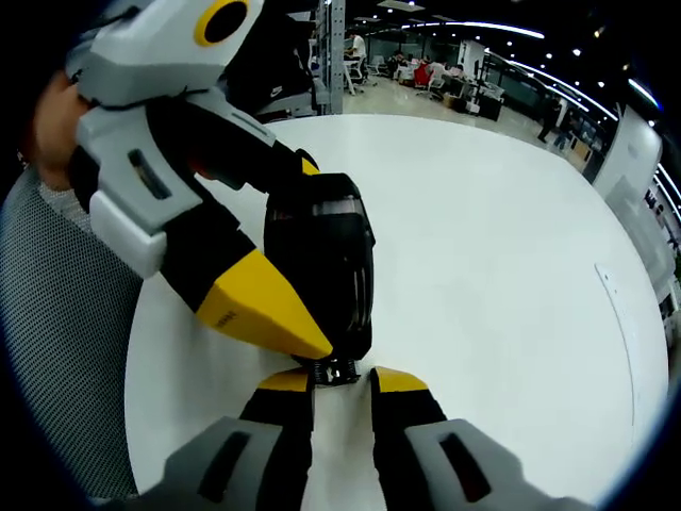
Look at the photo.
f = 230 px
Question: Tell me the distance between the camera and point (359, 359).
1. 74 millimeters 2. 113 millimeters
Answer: 2

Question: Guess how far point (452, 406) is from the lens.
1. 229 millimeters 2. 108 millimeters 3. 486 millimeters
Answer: 2

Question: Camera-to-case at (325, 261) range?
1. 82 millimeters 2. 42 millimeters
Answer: 1

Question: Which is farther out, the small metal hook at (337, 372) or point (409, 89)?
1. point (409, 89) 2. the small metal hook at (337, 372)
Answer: 1

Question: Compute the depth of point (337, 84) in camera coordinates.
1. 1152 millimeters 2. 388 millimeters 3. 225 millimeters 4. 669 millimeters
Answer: 4

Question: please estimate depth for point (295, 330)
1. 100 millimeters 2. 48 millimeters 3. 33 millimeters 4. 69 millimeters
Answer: 4

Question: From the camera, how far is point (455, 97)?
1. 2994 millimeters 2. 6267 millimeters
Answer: 1

